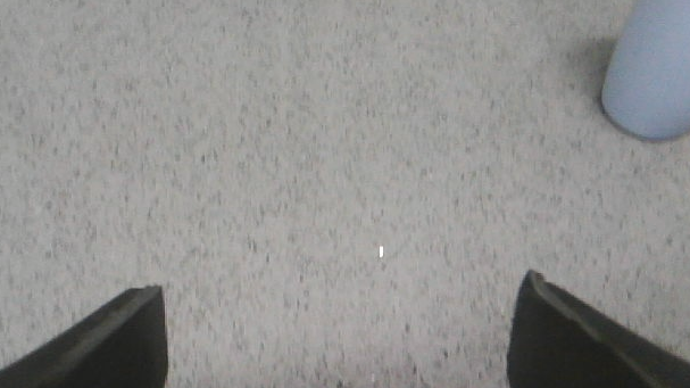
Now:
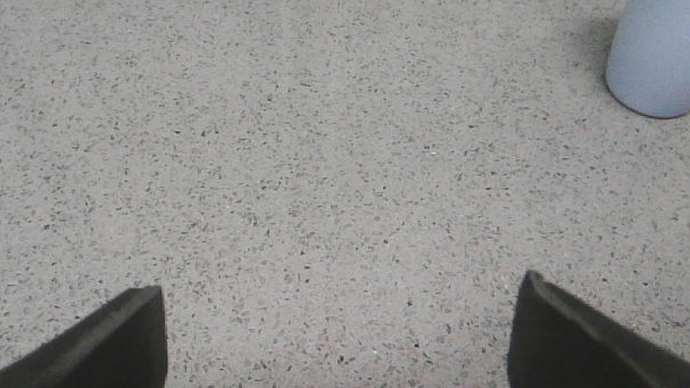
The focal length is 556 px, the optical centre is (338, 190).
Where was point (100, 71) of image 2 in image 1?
[100, 95]
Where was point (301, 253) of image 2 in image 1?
[300, 278]
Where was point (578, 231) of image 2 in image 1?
[573, 255]
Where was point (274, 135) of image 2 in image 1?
[273, 160]
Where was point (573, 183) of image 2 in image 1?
[569, 207]
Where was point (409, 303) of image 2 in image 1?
[407, 330]
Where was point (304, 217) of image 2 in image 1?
[303, 243]
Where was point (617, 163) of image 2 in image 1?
[613, 186]
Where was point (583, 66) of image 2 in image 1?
[579, 88]
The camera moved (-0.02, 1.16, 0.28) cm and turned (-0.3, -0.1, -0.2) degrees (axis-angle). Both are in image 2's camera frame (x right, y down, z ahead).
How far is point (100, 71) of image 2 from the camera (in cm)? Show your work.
Match in image 1: (100, 95)
Lens distortion: small
Corrected for the turn = (100, 95) rotated by (0.3, 0.1, 0.2) degrees = (101, 91)
Disparity in y = 91 − 71 = 20 px
Pixels from centre = 91 − 190 = -99 px
Depth = (focal length × move down − pixels from centre × move ahead) / disparity = (556 × 1.16 − (-99) × 0.28) / 20 = (644.96 − (-27.72)) / 20 = 672.68 / 20 = 33.6 cm
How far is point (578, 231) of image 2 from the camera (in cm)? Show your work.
Match in image 1: (573, 255)
Lens distortion: small
Corrected for the turn = (573, 255) rotated by (0.3, 0.1, 0.2) degrees = (574, 253)
Disparity in y = 253 − 231 = 22 px
Pixels from centre = 253 − 190 = 63 px
Depth = (focal length × move down − pixels from centre × move ahead) / disparity = (556 × 1.16 − 63 × 0.28) / 22 = (644.96 − 17.64) / 22 = 627.32 / 22 = 28.5 cm
